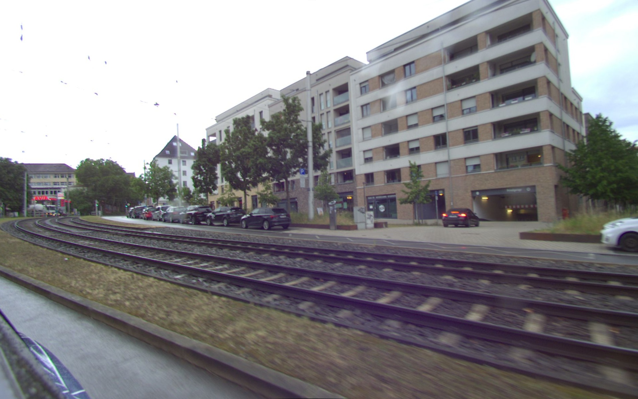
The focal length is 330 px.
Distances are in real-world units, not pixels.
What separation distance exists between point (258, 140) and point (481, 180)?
2159 cm

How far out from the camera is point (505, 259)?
28.1 feet

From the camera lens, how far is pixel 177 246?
1179 centimetres

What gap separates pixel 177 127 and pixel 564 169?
42.4m

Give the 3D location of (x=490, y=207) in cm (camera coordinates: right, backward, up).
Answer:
(1925, -3608, -99)

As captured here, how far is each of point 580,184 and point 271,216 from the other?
1018 inches

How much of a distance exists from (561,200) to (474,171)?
750cm

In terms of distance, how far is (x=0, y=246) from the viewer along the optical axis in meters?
11.4

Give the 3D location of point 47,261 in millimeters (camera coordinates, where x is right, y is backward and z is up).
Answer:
(-6655, -8279, -1533)

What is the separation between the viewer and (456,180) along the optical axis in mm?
33718

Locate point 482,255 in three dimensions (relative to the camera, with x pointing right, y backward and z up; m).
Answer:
(4.56, -8.98, -1.52)

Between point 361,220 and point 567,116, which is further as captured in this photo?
point 567,116

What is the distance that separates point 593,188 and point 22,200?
10334 centimetres

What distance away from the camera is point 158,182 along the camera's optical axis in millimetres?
55121

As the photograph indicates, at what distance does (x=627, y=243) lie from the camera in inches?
404

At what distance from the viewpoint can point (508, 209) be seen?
4006 centimetres

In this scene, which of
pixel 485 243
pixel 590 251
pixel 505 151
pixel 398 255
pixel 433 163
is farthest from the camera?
pixel 433 163

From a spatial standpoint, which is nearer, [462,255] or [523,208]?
[462,255]

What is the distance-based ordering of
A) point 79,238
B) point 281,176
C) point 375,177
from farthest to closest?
point 375,177, point 281,176, point 79,238

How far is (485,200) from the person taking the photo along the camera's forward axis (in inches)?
1382

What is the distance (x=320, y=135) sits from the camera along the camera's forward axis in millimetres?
24958

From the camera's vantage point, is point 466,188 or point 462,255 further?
point 466,188

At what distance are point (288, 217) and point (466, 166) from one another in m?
21.0
